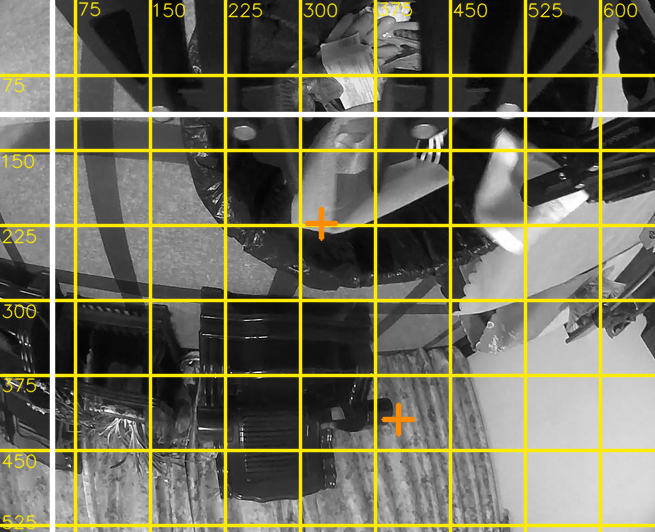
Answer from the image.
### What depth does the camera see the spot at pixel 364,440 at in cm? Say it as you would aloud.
One hundred seventy-eight centimetres.

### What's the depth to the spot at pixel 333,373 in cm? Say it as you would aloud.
One hundred eighteen centimetres.

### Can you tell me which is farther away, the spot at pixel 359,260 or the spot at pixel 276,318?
The spot at pixel 276,318.

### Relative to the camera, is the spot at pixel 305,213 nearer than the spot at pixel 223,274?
Yep.

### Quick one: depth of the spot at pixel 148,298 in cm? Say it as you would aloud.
One hundred thirteen centimetres.

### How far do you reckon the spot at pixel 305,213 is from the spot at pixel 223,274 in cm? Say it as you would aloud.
One hundred five centimetres.

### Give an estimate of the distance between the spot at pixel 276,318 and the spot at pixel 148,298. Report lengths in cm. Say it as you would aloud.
Sixty-three centimetres.

